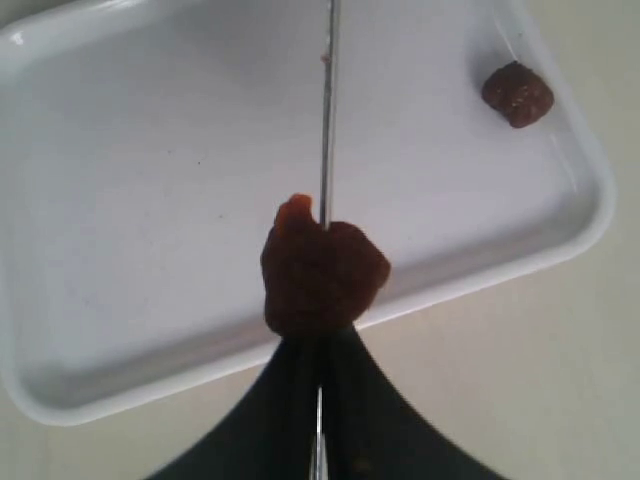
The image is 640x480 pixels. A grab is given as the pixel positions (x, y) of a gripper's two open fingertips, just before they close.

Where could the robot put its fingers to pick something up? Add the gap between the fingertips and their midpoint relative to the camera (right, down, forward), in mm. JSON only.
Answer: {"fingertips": [[476, 131], [549, 74]], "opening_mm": 41, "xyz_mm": [83, -50, 213]}

